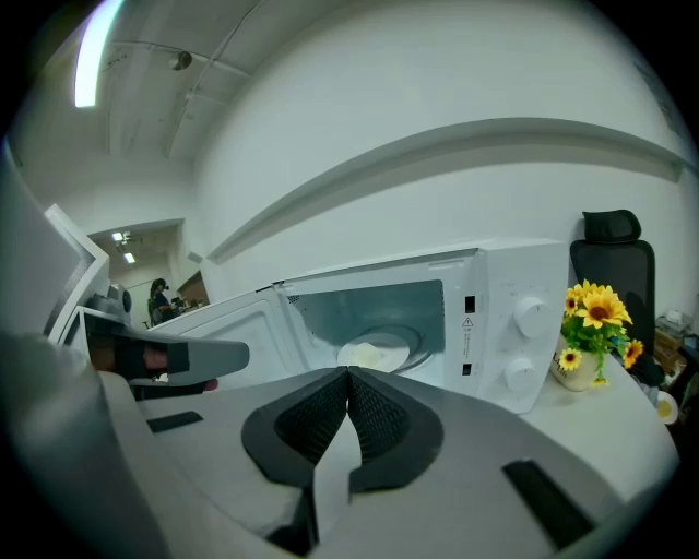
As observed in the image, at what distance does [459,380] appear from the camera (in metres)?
0.203

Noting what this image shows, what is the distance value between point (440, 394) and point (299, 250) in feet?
3.901

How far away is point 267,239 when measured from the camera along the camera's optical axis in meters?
1.279

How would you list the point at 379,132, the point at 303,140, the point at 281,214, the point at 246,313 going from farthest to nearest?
the point at 281,214
the point at 303,140
the point at 379,132
the point at 246,313

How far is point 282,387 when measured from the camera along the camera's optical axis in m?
0.074

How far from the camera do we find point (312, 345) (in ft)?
1.225

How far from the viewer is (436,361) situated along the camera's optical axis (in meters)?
0.274

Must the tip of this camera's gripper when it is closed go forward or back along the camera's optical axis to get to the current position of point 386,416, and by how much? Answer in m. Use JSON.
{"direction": "back", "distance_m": 0.041}

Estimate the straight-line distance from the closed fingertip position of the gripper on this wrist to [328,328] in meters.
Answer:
0.359

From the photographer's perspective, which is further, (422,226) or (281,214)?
(281,214)

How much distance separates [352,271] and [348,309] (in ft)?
1.059

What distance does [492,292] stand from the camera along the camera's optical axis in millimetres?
134

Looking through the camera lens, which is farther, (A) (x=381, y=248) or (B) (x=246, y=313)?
(A) (x=381, y=248)

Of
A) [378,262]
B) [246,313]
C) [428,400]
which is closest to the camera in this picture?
[428,400]

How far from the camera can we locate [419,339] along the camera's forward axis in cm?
36.3

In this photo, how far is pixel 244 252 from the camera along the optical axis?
149.4 cm

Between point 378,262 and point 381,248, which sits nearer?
point 378,262

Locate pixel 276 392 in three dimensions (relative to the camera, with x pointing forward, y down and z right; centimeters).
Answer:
(6.8, 5.3, -3.6)

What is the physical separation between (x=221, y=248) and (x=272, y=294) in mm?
1910

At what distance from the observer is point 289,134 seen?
30.66 inches

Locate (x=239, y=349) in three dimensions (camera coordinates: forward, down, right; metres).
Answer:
(0.126, 0.060, -0.099)

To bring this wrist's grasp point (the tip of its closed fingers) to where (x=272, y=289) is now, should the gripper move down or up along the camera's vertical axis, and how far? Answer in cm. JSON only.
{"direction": "up", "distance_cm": 4.0}

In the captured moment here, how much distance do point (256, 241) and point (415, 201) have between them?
4.356ft

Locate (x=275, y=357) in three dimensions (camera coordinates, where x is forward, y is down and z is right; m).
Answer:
(0.294, 0.147, -0.147)

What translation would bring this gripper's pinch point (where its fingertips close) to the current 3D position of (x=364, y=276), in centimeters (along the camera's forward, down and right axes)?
(12.2, -6.2, 2.6)

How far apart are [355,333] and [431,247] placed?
1.917 feet

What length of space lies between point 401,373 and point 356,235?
78.7 cm
